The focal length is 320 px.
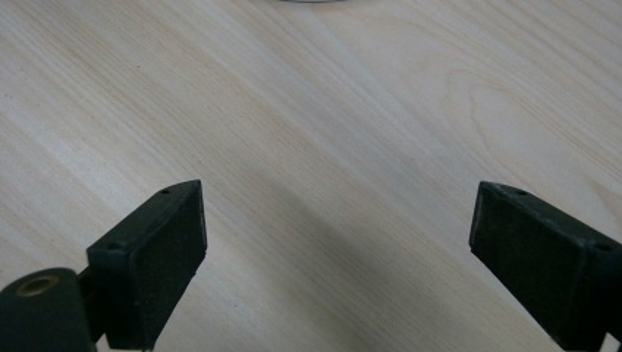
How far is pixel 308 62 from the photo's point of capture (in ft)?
0.490

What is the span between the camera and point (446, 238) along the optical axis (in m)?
0.140

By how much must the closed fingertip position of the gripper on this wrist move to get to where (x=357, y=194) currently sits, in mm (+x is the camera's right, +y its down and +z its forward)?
(12, 2, 29)

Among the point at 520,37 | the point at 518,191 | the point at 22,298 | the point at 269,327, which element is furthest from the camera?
the point at 520,37

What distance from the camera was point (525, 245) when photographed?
74mm

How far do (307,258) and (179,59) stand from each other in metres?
0.109

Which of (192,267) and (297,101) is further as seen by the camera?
(297,101)

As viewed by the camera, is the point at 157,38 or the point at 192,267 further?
the point at 157,38

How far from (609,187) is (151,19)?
22.6cm

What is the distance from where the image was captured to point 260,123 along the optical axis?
145 mm

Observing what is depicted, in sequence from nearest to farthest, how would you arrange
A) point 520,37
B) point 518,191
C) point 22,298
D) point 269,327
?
point 22,298, point 518,191, point 269,327, point 520,37

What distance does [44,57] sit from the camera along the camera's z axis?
14.7 centimetres

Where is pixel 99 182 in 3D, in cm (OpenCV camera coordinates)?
(-9.3, 0.3, 14.0)

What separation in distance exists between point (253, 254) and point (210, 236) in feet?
0.065

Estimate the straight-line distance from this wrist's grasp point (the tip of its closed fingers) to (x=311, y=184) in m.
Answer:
0.031

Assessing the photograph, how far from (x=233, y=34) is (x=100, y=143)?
3.09 inches

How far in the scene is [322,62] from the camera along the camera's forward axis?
149 mm

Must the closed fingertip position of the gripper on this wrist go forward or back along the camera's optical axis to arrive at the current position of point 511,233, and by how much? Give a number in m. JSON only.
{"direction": "back", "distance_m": 0.034}

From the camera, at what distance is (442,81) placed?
0.149m

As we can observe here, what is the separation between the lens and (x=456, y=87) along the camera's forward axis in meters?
0.149

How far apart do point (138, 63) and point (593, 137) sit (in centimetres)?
21.5

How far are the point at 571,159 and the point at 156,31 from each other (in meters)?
0.203

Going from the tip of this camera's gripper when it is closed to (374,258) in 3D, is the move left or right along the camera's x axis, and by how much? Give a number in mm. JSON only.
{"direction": "right", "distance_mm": 19}

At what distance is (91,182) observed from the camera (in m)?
0.139

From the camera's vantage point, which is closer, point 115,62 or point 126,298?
point 126,298

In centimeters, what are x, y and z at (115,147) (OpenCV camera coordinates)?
(-8.7, -1.3, 14.2)

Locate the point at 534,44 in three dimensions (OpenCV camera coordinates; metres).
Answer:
(0.109, -0.063, 0.153)
